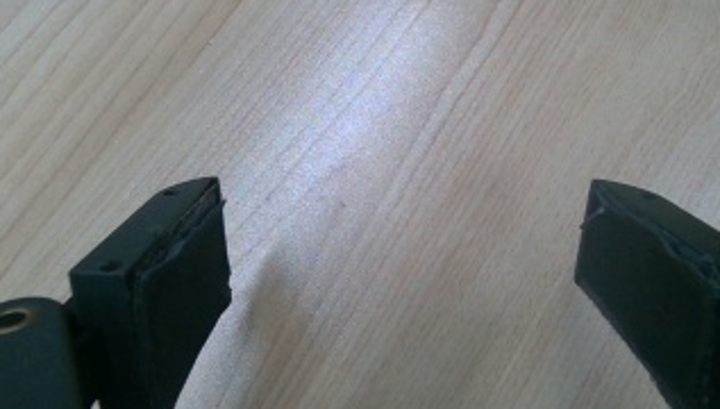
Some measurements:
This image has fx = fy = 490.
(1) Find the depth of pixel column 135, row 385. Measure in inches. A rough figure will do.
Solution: 3 inches.
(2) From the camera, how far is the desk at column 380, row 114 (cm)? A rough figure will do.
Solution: 14 centimetres.
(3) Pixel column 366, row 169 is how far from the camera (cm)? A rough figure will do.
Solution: 13 centimetres.
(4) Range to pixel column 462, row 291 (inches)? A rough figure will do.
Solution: 5 inches.
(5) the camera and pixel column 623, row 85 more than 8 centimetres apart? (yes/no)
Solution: Yes.
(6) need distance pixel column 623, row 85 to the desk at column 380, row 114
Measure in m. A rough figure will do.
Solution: 0.07 metres.
